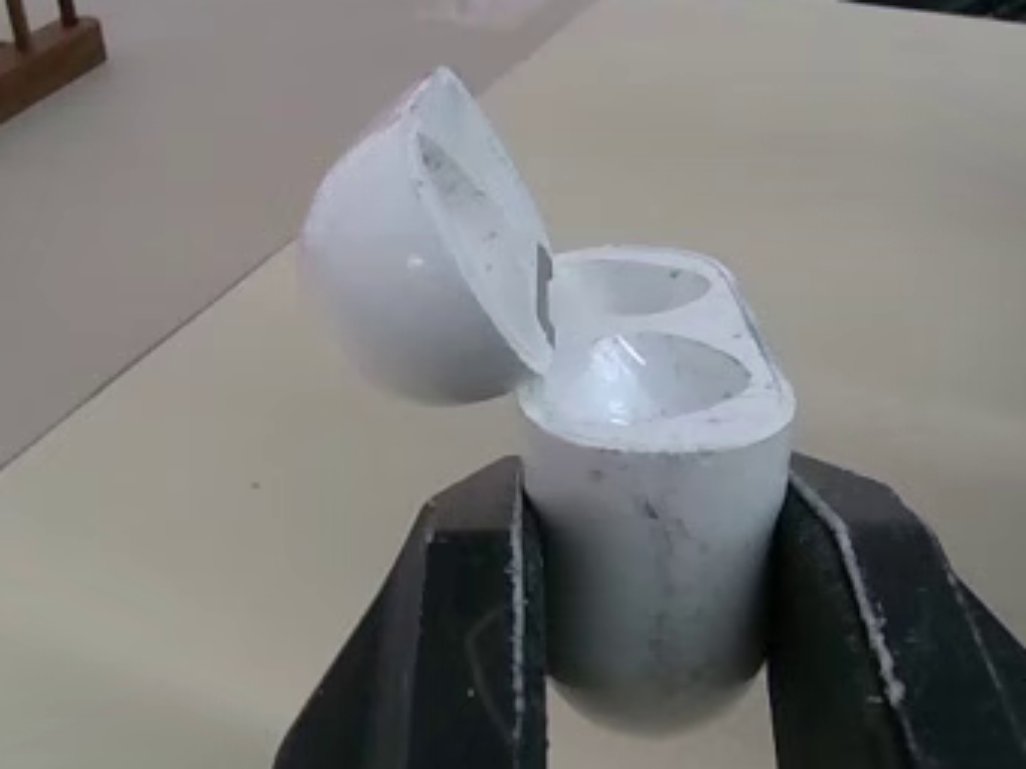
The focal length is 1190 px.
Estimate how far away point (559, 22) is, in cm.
60.5
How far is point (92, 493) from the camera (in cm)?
29.3
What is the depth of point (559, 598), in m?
0.09
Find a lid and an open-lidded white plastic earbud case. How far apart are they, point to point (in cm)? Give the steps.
Lid: pixel (426, 254), depth ≈ 8.0 cm
Open-lidded white plastic earbud case: pixel (635, 363), depth ≈ 9.2 cm
Offset across the image ≈ 1.6 cm
Depth offset = 9.2 - 8.0 = 1.2 cm
Distance = sqrt(offset across the image^2 + depth offset^2) = sqrt(1.6^2 + 1.2^2) = 2.0 cm
